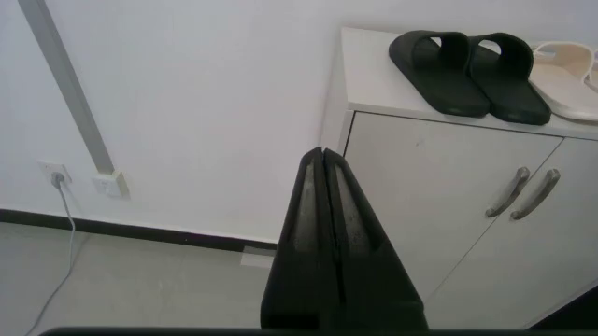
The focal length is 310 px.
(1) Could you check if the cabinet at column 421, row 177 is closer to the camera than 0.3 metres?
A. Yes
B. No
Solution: B
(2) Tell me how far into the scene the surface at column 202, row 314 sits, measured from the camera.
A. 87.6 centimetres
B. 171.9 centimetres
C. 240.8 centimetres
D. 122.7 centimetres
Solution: A
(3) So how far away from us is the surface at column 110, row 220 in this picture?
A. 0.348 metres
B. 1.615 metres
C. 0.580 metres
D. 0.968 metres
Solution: D
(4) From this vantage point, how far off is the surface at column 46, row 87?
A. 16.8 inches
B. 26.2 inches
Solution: B
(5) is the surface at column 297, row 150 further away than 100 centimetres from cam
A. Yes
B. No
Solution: B
